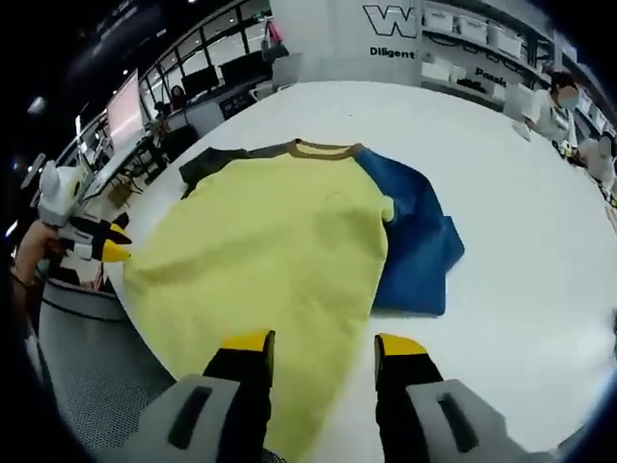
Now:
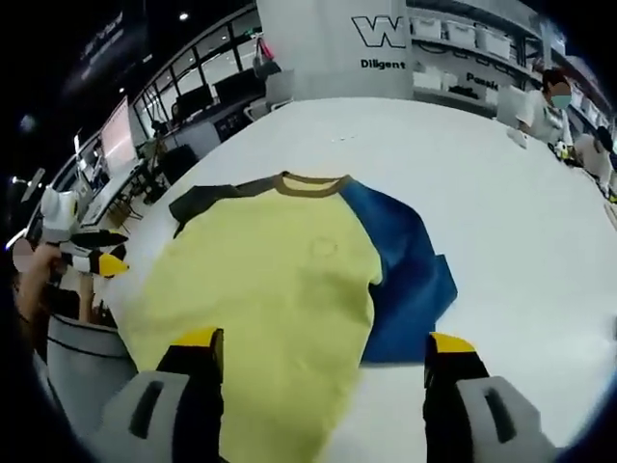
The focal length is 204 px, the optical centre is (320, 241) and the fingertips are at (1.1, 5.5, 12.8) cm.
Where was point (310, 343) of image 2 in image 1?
[321, 287]
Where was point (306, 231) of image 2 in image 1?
[319, 187]
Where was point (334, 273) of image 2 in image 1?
[347, 222]
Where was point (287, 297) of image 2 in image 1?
[299, 243]
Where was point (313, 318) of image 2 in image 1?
[325, 263]
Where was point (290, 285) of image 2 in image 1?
[304, 232]
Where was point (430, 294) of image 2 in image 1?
[439, 245]
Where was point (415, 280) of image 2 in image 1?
[425, 231]
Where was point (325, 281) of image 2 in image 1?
[338, 228]
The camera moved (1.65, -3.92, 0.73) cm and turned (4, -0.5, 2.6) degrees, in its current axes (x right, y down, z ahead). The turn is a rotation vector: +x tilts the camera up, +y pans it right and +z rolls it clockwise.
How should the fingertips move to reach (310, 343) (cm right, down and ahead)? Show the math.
In image 1: (321, 287)
Lens distortion: too large to triangulate
Depth by eye ≈ 16.6 cm
Right of the camera ≈ -0.8 cm
Down from the camera ≈ 9.2 cm
Offset = (right, down, depth) − fingertips = (-0.8, 9.2, 16.6) − (1.1, 5.5, 12.8) = (-1.9, 3.7, 3.8) cm
Between the fingers? no
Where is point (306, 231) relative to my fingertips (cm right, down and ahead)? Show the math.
In image 1: (319, 187)
Lens distortion: small
Without the rotation = (319, 187) rotated by (-4, 0.5, -2.6) degrees = (319, 202)
Shift in y = 202 − 231 = -29 px
Pixels from centre = 202 − 241 = -39 px
Depth = (focal length × move down − pixels from centre × move ahead) / shift = (204 × (-3.92) − (-39) × 0.73) / (-29) = (-799.68 − (-28.47)) / (-29) = -771.21 / (-29) = 26.6 cm
Right of the camera = (x − centre x) × depth / focal length = (306 − 320) × 26.6 / 204 = -1.8 cm
Down from the camera = (y − centre y) × depth / focal length = (231 − 241) × 26.6 / 204 = -1.3 cm
Offset = (right, down, depth) − fingertips = (-1.8, -1.3, 26.6) − (1.1, 5.5, 12.8) = (-2.9, -6.8, 13.8) cm
Between the fingers? no
